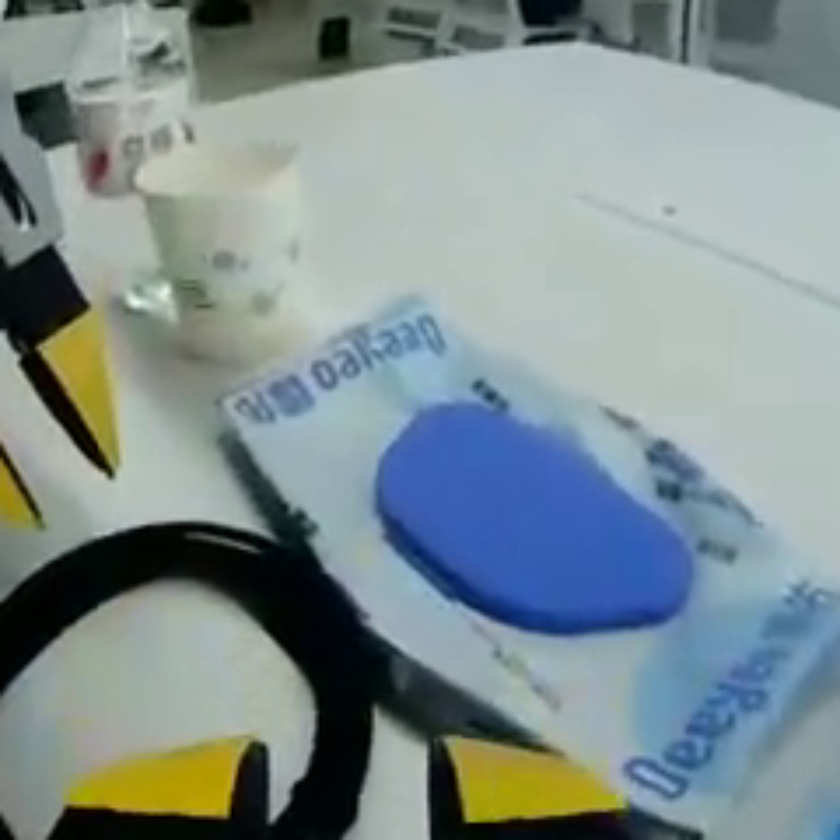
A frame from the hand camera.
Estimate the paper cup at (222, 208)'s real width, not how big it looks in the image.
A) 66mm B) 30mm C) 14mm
A)
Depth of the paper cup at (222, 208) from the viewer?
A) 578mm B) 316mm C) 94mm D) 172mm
B)
